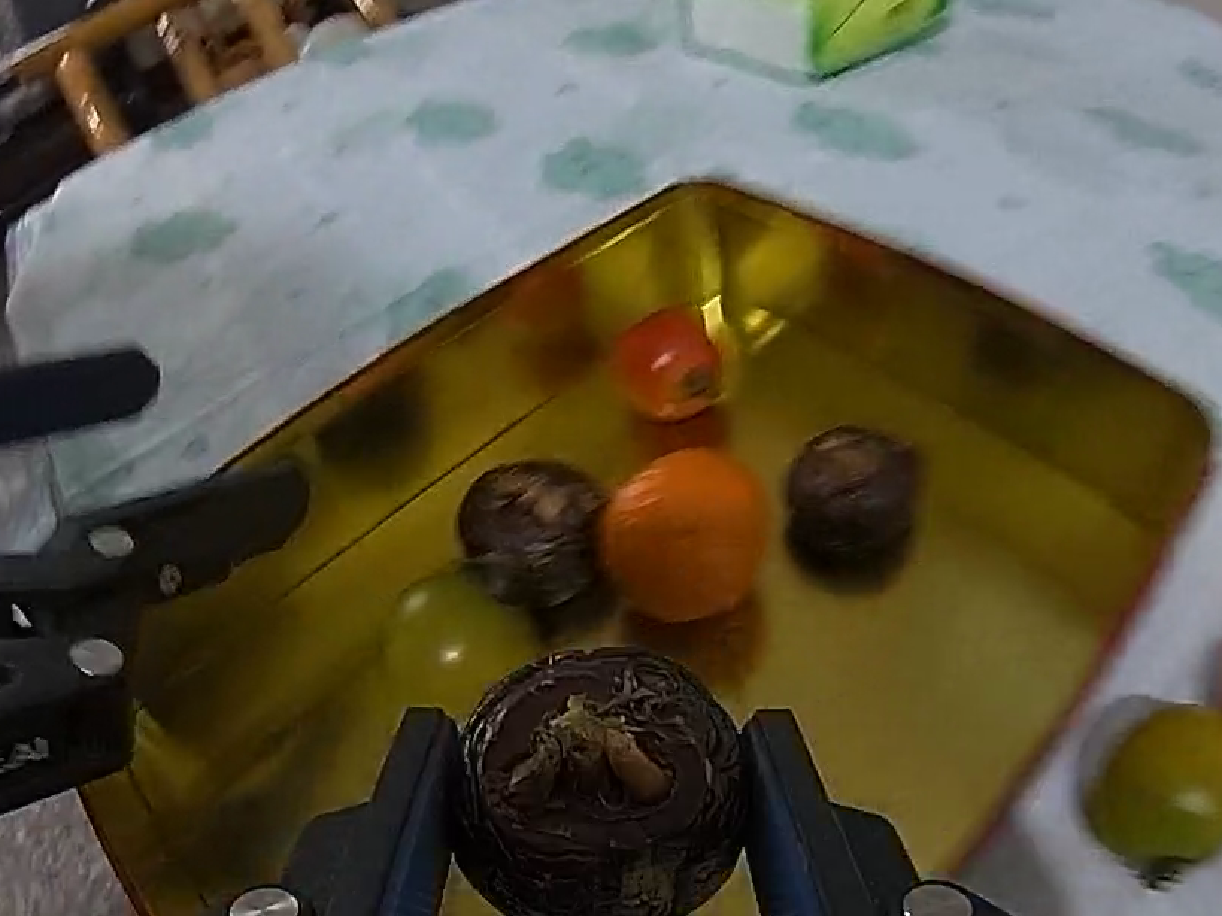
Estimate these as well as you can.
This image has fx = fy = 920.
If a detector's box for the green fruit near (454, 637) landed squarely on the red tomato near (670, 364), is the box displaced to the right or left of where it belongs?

right

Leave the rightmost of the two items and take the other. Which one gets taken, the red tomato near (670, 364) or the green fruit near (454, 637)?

the green fruit

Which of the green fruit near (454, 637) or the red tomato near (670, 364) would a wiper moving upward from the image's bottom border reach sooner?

the green fruit

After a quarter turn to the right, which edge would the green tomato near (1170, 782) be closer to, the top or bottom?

bottom

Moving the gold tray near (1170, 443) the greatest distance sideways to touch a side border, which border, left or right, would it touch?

left

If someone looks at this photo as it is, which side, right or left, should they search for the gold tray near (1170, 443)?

right

